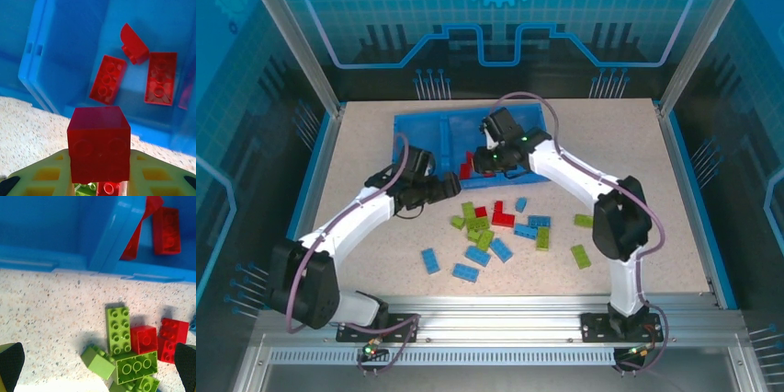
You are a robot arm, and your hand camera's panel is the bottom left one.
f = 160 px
To center the gripper on the long green brick at (x=117, y=331), go left or right?
1) right
2) left
1) right
To center the gripper on the small square red brick at (x=144, y=339), go left or right?
1) left
2) right
2) right
How far forward, along the gripper's axis, is the long green brick at (x=117, y=331) from the tips of the jaws?
1) 63mm
2) 101mm
3) 161mm
4) 258mm
2) 101mm
what is distance of the small square red brick at (x=144, y=339) to the camera
1) 100mm
2) 214mm
2) 214mm
